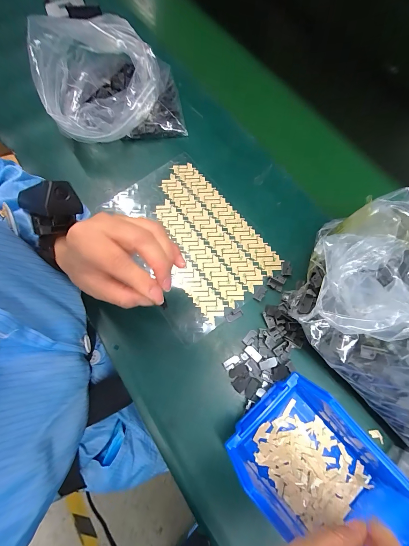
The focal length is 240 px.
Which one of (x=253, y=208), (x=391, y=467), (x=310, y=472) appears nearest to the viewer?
(x=391, y=467)

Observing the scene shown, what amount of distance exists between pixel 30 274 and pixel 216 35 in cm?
61.6

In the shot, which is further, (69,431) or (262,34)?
(262,34)

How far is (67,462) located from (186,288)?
0.701 ft

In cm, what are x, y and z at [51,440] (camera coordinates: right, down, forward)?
(-13.0, 14.3, 20.3)

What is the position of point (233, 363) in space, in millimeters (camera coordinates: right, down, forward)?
(35, 109, 287)

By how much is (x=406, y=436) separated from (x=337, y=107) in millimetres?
969

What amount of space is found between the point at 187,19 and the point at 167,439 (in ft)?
2.69

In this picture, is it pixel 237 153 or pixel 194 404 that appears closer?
pixel 194 404

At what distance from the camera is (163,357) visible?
298mm

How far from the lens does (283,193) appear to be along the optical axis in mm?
365

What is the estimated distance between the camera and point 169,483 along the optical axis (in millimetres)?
906

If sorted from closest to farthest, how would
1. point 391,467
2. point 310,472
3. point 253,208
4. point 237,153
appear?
point 391,467
point 310,472
point 253,208
point 237,153

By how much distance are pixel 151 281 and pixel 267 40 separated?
3.154 ft

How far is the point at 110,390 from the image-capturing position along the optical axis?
0.33m

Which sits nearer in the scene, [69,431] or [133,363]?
[69,431]

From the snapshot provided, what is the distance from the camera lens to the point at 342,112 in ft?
2.70

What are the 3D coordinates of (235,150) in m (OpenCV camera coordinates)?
(0.050, -0.202, 0.394)

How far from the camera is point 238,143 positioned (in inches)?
15.60

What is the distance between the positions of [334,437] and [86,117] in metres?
0.54

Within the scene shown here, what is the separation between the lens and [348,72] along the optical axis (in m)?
0.68

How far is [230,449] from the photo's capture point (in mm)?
232

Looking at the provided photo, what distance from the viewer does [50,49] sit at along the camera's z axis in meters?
0.36
